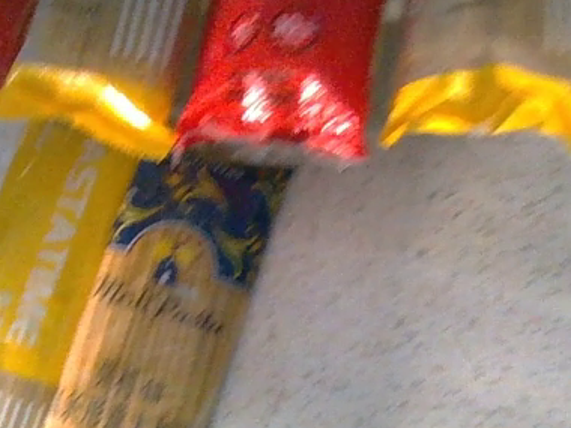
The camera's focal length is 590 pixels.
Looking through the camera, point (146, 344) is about 27 centimeters away.
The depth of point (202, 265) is 28 centimeters.
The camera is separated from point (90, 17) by 26 centimeters.
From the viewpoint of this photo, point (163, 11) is 26 centimeters away.
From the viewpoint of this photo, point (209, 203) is 29 centimeters away.
